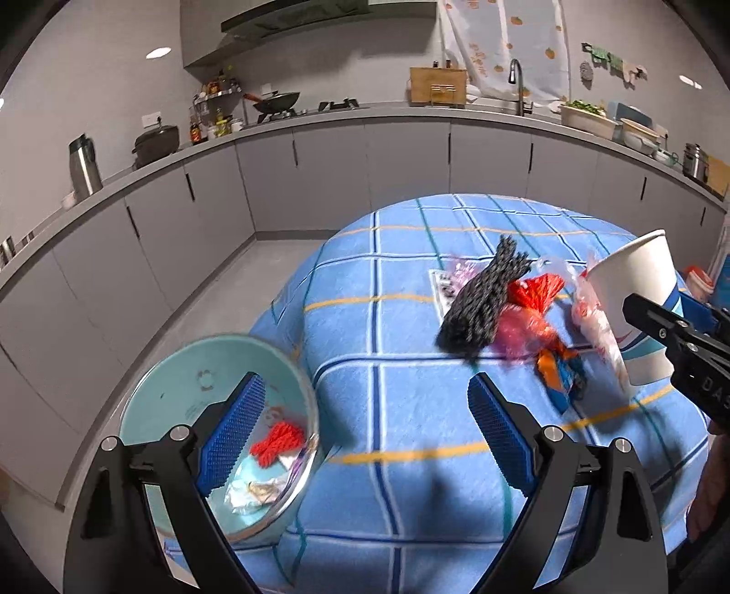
### What depth would a depth sensor at the camera report for the point at column 273, row 527? Tell me briefly.
15.1 centimetres.

### I need to know: is the light blue bin at pixel column 196, row 393 over 10 centimetres from the camera? (Y/N)
Y.

### What distance is the orange-blue wrapper at pixel column 559, row 370 from the camera at? Tell me briefly.
17.0 centimetres from the camera.

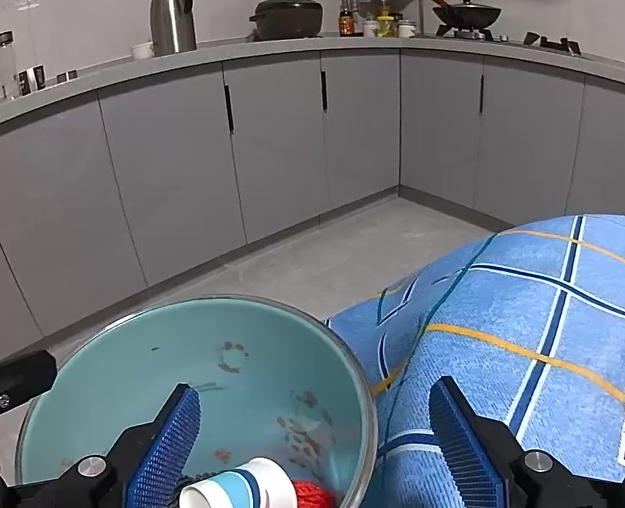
### What depth would a depth sensor at the camera report for the point at column 13, row 326? Tell me briefly.
92.9 centimetres.

### I need to know: is the cup at pixel column 239, row 496 over 60 centimetres from the camera? (Y/N)
N.

### What distance is the red ball at pixel column 313, row 499 from the camera at? Tell me briefly.
29.5 centimetres from the camera.

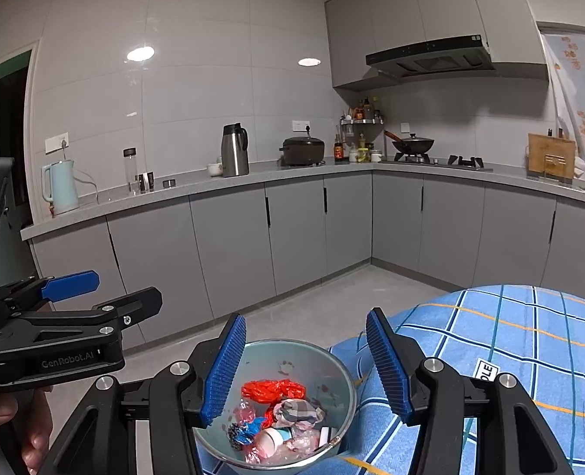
### What depth would a depth sensor at the camera report for the trash at pixel column 279, row 416? Tell me briefly.
35.3 centimetres.

### I need to know: is the point at column 205, row 291 over 210 centimetres from the camera? (Y/N)
N.

### What distance is the point at column 316, row 44 from the camera at? Tell me briefly.
189.2 centimetres from the camera.

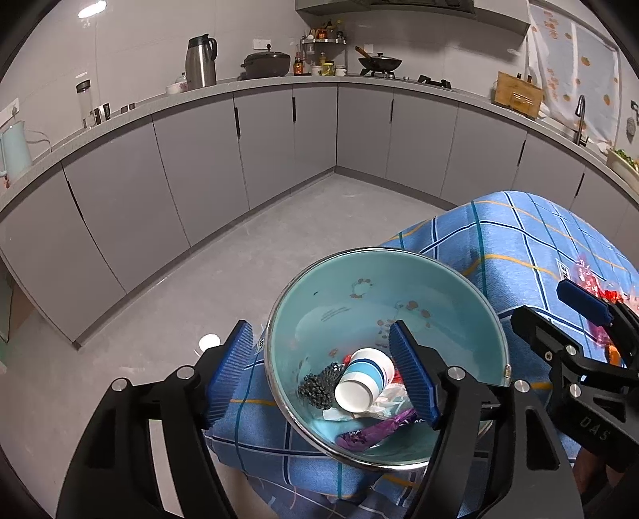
### What depth would a depth sensor at the camera report for the blue checked cloth at pixel column 519, row 248? Tell me briefly.
24.2 centimetres.

### I need to know: is the grey floor at pixel column 200, row 288 over 60 centimetres from the camera? (Y/N)
Y.

### What distance is the teal bowl at pixel column 340, row 304 from the camera at? Tell me briefly.
29.9 centimetres from the camera.

